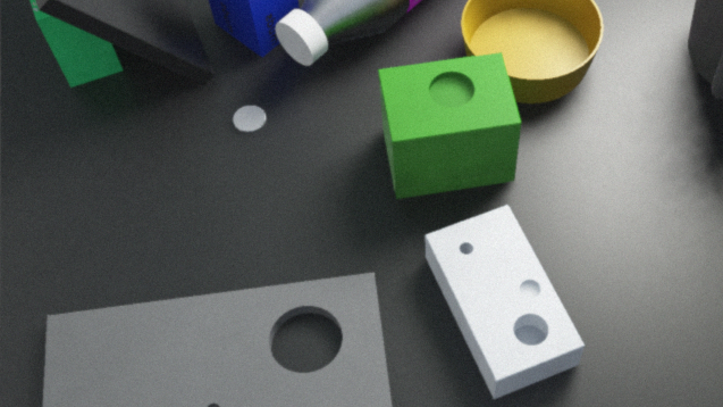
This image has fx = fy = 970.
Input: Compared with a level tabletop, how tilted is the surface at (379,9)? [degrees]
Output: 76
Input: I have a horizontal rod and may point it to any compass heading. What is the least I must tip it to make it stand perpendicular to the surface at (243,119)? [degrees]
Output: 90
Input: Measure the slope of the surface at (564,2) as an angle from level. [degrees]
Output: 80
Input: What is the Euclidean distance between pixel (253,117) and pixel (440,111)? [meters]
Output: 0.128
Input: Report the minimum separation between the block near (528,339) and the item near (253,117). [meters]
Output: 0.131
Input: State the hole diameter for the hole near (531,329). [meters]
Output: 0.018
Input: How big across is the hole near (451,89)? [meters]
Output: 0.025
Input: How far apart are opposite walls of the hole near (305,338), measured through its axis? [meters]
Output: 0.038
